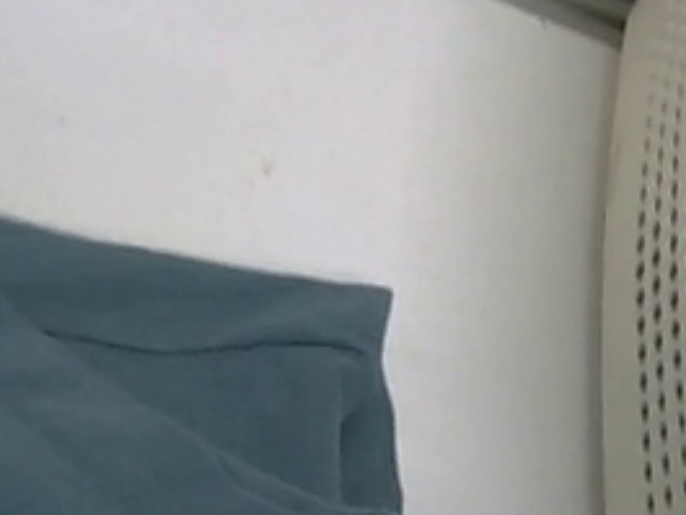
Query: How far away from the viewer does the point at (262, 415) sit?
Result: The point at (262, 415) is at a depth of 0.32 m.
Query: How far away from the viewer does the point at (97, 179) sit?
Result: The point at (97, 179) is at a depth of 0.35 m.
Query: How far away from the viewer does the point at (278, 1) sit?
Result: The point at (278, 1) is at a depth of 0.41 m.
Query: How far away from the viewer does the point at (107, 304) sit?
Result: The point at (107, 304) is at a depth of 0.32 m.
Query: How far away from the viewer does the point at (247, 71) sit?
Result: The point at (247, 71) is at a depth of 0.39 m.
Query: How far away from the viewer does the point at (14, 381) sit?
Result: The point at (14, 381) is at a depth of 0.28 m.
